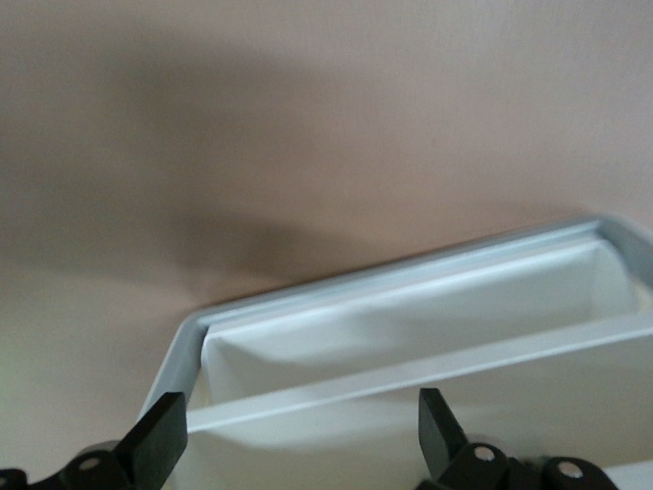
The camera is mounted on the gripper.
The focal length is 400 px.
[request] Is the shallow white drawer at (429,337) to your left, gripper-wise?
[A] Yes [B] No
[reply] B
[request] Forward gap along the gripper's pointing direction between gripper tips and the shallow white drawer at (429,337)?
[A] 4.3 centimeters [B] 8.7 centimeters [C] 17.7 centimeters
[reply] B
